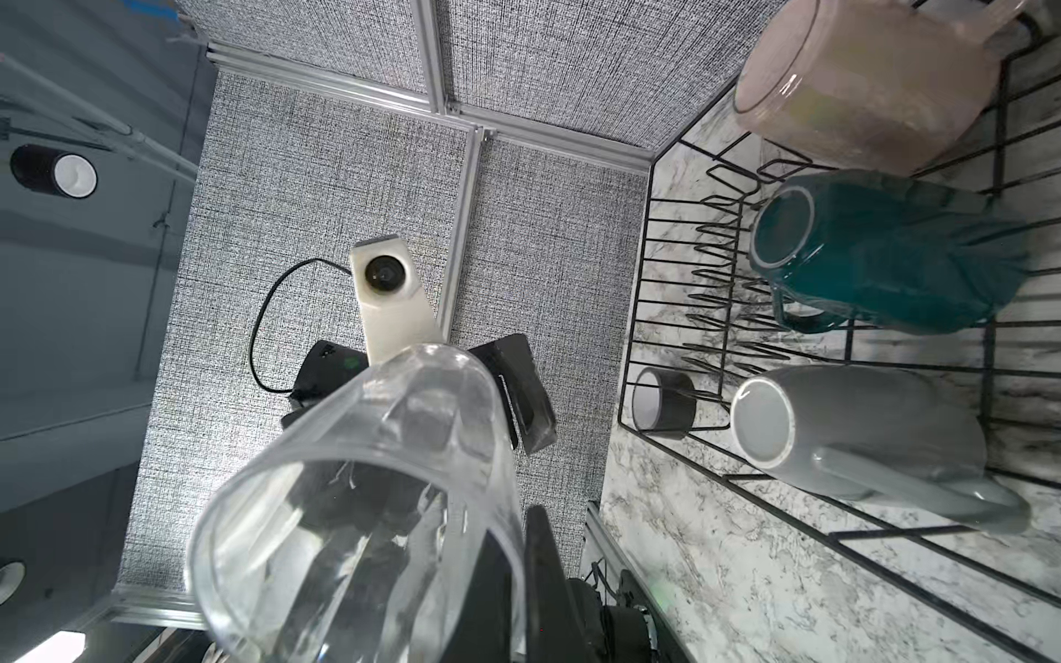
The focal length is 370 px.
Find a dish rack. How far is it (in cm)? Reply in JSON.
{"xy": [702, 321], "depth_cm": 53.6}
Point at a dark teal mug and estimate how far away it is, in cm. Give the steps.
Position in the image: (893, 252)
Opposite edges: (887, 327), (889, 175)
Apparent size = sqrt((889 - 887)^2 + (327 - 175)^2) = 152 px
Physical size: about 8.4 cm
Distance = focal length * physical size / apparent size = 370 * 8.4 / 152 = 20.4 cm
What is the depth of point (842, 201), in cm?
20.3
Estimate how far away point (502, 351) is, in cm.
21.1
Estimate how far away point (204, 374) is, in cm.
75.7
